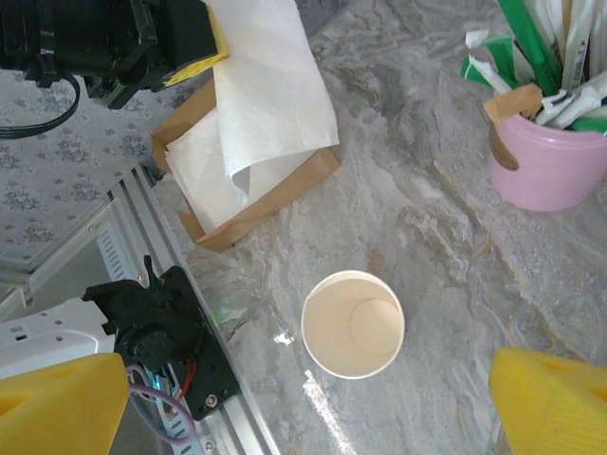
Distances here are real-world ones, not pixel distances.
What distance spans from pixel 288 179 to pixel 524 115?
256 mm

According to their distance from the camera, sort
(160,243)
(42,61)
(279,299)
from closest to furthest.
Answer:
(42,61)
(279,299)
(160,243)

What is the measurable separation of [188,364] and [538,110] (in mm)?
446

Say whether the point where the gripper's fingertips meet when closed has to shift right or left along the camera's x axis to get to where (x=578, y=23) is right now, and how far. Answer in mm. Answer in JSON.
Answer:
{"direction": "right", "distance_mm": 180}

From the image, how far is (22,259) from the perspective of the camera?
2.139ft

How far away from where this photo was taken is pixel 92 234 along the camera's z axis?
2.050ft

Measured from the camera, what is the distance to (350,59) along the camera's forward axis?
52.0 cm

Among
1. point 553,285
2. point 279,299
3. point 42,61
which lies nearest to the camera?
point 42,61

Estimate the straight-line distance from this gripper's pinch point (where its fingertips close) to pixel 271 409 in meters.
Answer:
0.38

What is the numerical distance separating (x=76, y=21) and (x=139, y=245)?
0.42 metres

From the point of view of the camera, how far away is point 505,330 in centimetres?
35.6

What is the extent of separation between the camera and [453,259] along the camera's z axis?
1.288 feet

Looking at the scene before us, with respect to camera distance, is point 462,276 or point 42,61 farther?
point 462,276

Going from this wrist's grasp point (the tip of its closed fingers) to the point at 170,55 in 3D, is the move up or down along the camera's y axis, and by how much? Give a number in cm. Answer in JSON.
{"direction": "up", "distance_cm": 14.9}

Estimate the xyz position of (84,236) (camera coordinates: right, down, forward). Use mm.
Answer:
(-378, 15, 631)

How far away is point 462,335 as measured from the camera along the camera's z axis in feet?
1.21

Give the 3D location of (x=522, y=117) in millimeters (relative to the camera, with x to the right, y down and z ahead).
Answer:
(151, -77, 254)

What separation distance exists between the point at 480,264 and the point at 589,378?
33.4cm

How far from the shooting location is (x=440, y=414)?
1.173ft

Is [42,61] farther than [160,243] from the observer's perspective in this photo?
No

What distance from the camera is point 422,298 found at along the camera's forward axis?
1.293 feet

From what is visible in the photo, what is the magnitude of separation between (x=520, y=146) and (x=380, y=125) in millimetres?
212

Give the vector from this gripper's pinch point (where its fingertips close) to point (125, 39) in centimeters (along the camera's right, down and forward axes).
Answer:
(-10.7, -14.7, 12.3)

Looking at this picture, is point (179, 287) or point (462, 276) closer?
point (462, 276)

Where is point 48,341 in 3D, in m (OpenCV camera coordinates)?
(-0.220, 0.098, 0.315)

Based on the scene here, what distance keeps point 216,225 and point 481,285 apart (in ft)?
1.09

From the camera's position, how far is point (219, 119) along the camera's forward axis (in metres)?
0.29
